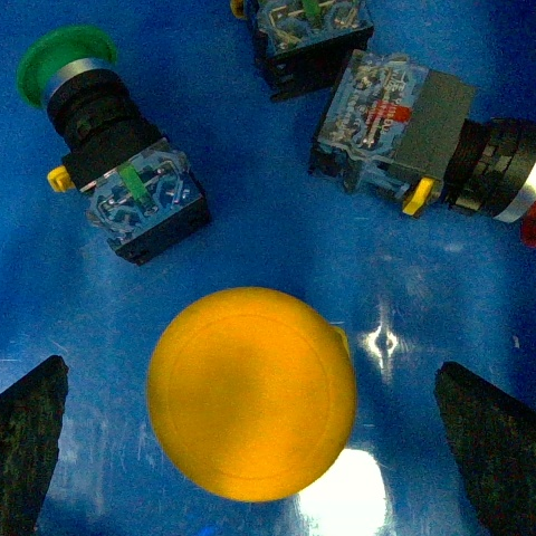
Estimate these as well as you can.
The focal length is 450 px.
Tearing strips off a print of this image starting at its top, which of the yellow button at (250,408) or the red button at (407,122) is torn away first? The red button.
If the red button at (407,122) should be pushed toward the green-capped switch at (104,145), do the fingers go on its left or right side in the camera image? Right.
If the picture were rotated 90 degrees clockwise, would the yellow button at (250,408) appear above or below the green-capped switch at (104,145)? Below.
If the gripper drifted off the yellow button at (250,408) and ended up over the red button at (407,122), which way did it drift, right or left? Right.
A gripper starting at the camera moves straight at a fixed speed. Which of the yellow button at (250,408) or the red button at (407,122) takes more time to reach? The red button.
